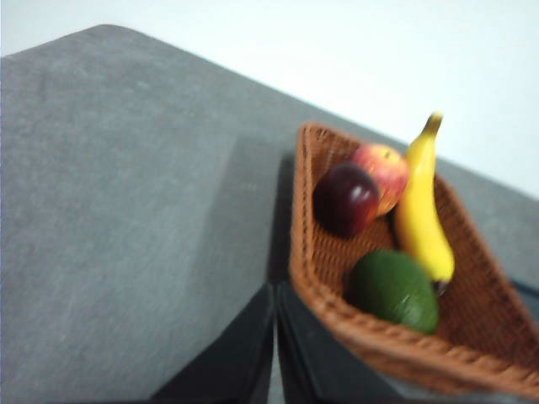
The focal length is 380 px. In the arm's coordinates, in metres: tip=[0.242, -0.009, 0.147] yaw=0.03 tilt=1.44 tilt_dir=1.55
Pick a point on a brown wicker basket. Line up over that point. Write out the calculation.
Brown wicker basket: pixel (353, 332)
Spot straight below the gripper: below the picture
Gap right in the picture ≈ 0.070 m
Gap up in the picture ≈ 0.060 m
Picture right, in the arm's axes = (cos(yaw), sin(yaw)) = (cos(0.03), sin(0.03)) = (1.000, 0.030)
Picture up, in the arm's axes = (-sin(yaw), cos(yaw)) = (-0.030, 1.000)
Move = gap right × picture right + gap up × picture up = 0.070 × (1.000, 0.030) + 0.060 × (-0.030, 1.000) = (0.068, 0.062) m
Target = tip + move = (0.242, -0.009) + (0.068, 0.062) = (0.310, 0.053) m
Length of the move = √(0.068² + 0.062²) = 0.092 m
Lined up already (within 0.02 m)? 0.092 ≥ 0.02, so no
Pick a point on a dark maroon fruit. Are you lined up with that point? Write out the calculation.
Dark maroon fruit: pixel (346, 199)
Spot straight below the gripper: below the picture
Gap right in the picture ≈ 0.086 m
Gap up in the picture ≈ 0.209 m
Picture right, in the arm's axes = (cos(yaw), sin(yaw)) = (cos(0.03), sin(0.03)) = (1.000, 0.030)
Picture up, in the arm's axes = (-sin(yaw), cos(yaw)) = (-0.030, 1.000)
Move = gap right × picture right + gap up × picture up = 0.086 × (1.000, 0.030) + 0.209 × (-0.030, 1.000) = (0.080, 0.212) m
Target = tip + move = (0.242, -0.009) + (0.080, 0.212) = (0.322, 0.203) m
Length of the move = √(0.080² + 0.212²) = 0.227 m
Lined up (within 0.02 m)? 0.227 ≥ 0.02, so no
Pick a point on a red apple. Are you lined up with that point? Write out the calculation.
Red apple: pixel (382, 169)
Spot straight below the gripper: below the picture
Gap right in the picture ≈ 0.125 m
Gap up in the picture ≈ 0.259 m
Picture right, in the arm's axes = (cos(yaw), sin(yaw)) = (cos(0.03), sin(0.03)) = (1.000, 0.030)
Picture up, in the arm's axes = (-sin(yaw), cos(yaw)) = (-0.030, 1.000)
Move = gap right × picture right + gap up × picture up = 0.125 × (1.000, 0.030) + 0.259 × (-0.030, 1.000) = (0.117, 0.263) m
Target = tip + move = (0.242, -0.009) + (0.117, 0.263) = (0.359, 0.254) m
Length of the move = √(0.117² + 0.263²) = 0.288 m
Lined up (within 0.02 m)? 0.288 ≥ 0.02, so no
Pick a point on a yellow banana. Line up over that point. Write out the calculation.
Yellow banana: pixel (423, 211)
Spot straight below the gripper: below the picture
Gap right in the picture ≈ 0.176 m
Gap up in the picture ≈ 0.239 m
Picture right, in the arm's axes = (cos(yaw), sin(yaw)) = (cos(0.03), sin(0.03)) = (1.000, 0.030)
Picture up, in the arm's axes = (-sin(yaw), cos(yaw)) = (-0.030, 1.000)
Move = gap right × picture right + gap up × picture up = 0.176 × (1.000, 0.030) + 0.239 × (-0.030, 1.000) = (0.169, 0.244) m
Target = tip + move = (0.242, -0.009) + (0.169, 0.244) = (0.411, 0.235) m
Length of the move = √(0.169² + 0.244²) = 0.297 m
Lined up already (within 0.02 m)? 0.297 ≥ 0.02, so no
